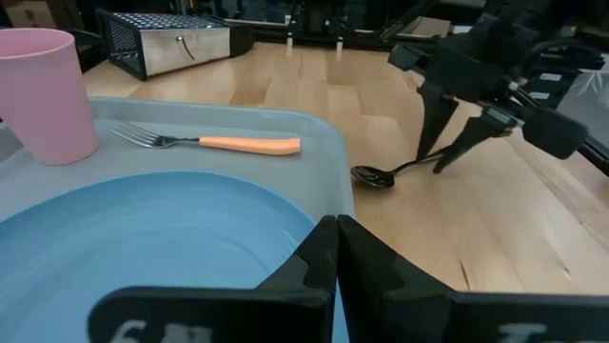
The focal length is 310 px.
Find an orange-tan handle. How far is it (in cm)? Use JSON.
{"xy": [257, 146], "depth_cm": 33.8}
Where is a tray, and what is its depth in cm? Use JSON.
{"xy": [305, 176], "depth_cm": 31.5}
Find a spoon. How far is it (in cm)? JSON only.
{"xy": [377, 177], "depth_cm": 30.6}
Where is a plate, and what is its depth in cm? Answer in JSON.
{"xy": [185, 229], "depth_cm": 24.6}
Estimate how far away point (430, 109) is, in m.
0.313
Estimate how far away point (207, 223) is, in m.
0.251
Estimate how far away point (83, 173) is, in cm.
29.0
